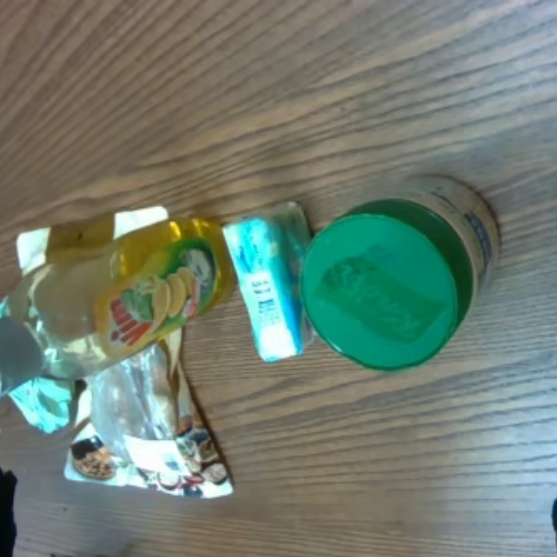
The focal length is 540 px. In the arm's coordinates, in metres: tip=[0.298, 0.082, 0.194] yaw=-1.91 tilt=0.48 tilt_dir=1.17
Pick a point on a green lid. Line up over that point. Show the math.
Green lid: pixel (387, 281)
Spot straight below the gripper: (460, 273)
Error right in the image ≈ -0.026 m
Error up in the image ≈ -0.006 m
Image right, in the arm's axes = (cos(yaw), sin(yaw)) = (cos(-1.91), sin(-1.91)) = (-0.333, -0.943)
Image up, in the arm's axes = (-sin(yaw), cos(yaw)) = (0.943, -0.333)
Move = error right · image right + error up · image up = -0.026 · (-0.333, -0.943) + (-0.006) · (0.943, -0.333) = (0.003, 0.027) m
New position = tip + move = (0.298, 0.082) + (0.003, 0.027) = (0.301, 0.109) m
Length of the move = √(0.003² + 0.027²) = 0.027 m
Lined up to begin with (within 0.02 m)? 0.027 ≥ 0.02, so no
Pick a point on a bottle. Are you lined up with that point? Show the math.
Bottle: pixel (94, 306)
Spot straight below the gripper: (460, 273)
Error right in the image ≈ -0.159 m
Error up in the image ≈ -0.035 m
Image right, in the arm's axes = (cos(yaw), sin(yaw)) = (cos(-1.91), sin(-1.91)) = (-0.333, -0.943)
Image up, in the arm's axes = (-sin(yaw), cos(yaw)) = (0.943, -0.333)
Move = error right · image right + error up · image up = -0.159 · (-0.333, -0.943) + (-0.035) · (0.943, -0.333) = (0.020, 0.162) m
New position = tip + move = (0.298, 0.082) + (0.020, 0.162) = (0.318, 0.244) m
Length of the move = √(0.020² + 0.162²) = 0.163 m
Lined up (within 0.02 m)? 0.163 ≥ 0.02, so no
